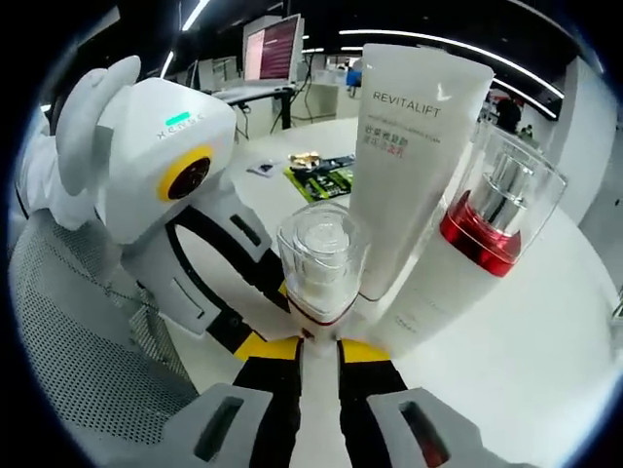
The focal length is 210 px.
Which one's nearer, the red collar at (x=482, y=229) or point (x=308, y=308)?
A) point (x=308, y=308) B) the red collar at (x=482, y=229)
B) the red collar at (x=482, y=229)

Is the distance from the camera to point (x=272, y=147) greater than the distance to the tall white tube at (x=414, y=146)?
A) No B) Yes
B) Yes

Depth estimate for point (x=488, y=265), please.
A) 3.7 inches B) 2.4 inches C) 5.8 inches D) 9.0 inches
B) 2.4 inches

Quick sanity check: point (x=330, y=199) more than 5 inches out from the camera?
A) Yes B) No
A) Yes

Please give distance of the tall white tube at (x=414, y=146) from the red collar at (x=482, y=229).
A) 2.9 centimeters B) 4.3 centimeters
B) 4.3 centimeters

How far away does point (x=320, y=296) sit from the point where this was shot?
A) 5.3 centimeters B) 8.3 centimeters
B) 8.3 centimeters

